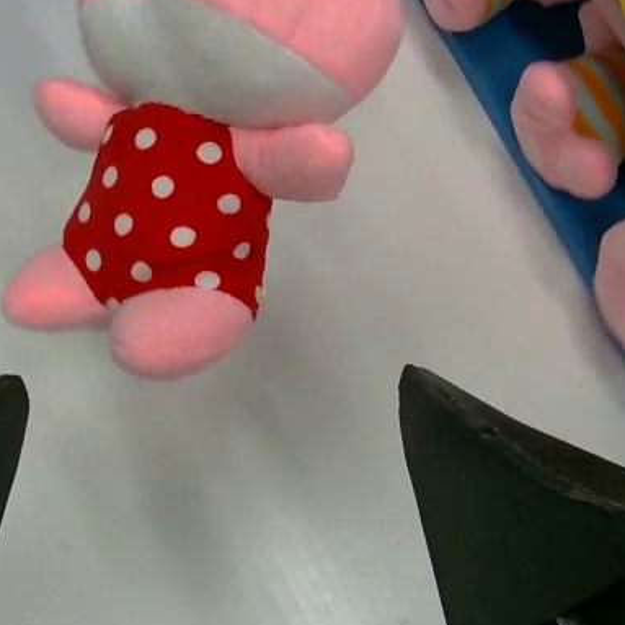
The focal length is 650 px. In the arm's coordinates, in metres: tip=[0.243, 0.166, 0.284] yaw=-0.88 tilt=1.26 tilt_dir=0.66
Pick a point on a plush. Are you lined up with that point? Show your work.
Plush: pixel (232, 56)
Spot straight below the gripper: (183, 494)
Offset right in the picture ~ 0.008 m
Offset up in the picture ~ 0.117 m
Picture right, in the arm's axes = (cos(yaw), sin(yaw)) = (cos(-0.88), sin(-0.88)) = (0.637, -0.771)
Picture up, in the arm's axes = (-sin(yaw), cos(yaw)) = (0.771, 0.637)
Move = offset right * picture right + offset up * picture up = 0.008 * (0.637, -0.771) + 0.117 * (0.771, 0.637) = (0.095, 0.068) m
Target = tip + move = (0.243, 0.166) + (0.095, 0.068) = (0.338, 0.234) m
Length of the move = sqrt(0.095**2 + 0.068**2) = 0.117 m
Lined up (within 0.02 m)? 0.117 >= 0.02, so no
